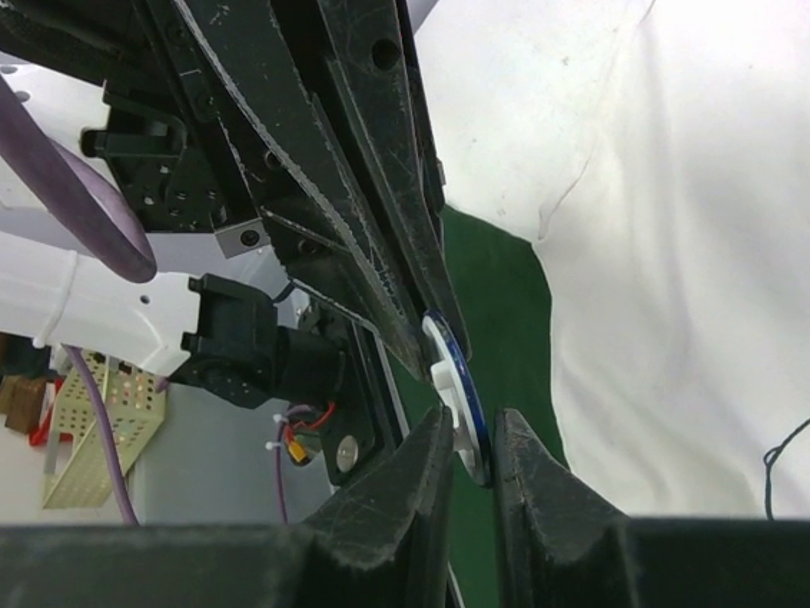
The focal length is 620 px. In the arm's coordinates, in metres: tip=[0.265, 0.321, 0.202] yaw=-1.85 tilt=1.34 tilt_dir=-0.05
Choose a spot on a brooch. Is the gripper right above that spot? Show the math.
Brooch: at (452, 376)
Going straight down, the gripper lands at: (776, 495)
Offset right in the picture ≈ 0.003 m
Offset up in the picture ≈ 0.007 m
Picture right, in the arm's axes = (cos(yaw), sin(yaw)) = (cos(-1.85), sin(-1.85)) = (-0.276, -0.961)
Picture up, in the arm's axes = (-sin(yaw), cos(yaw)) = (0.961, -0.276)
Move = offset right × picture right + offset up × picture up = 0.003 × (-0.276, -0.961) + 0.007 × (0.961, -0.276) = (0.006, -0.005) m
Goal = tip + move = (0.265, 0.321) + (0.006, -0.005) = (0.271, 0.316) m
Length of the move = √(0.006² + (-0.005)²) = 0.008 m
Lined up (within 0.02 m)? 0.008 < 0.02, so yes
